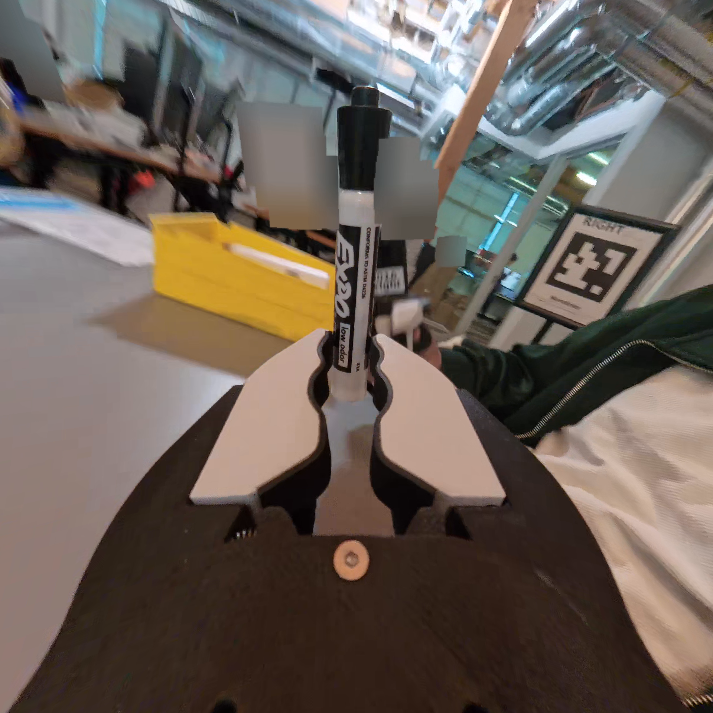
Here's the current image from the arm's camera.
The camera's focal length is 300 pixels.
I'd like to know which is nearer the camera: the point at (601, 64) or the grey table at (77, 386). The grey table at (77, 386) is in front.
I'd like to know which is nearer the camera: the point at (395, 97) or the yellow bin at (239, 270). The yellow bin at (239, 270) is in front.
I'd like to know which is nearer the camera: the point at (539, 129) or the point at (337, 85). The point at (337, 85) is in front.
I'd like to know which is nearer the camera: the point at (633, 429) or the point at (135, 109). The point at (633, 429) is in front.
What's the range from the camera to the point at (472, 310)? That's 4.02 m.
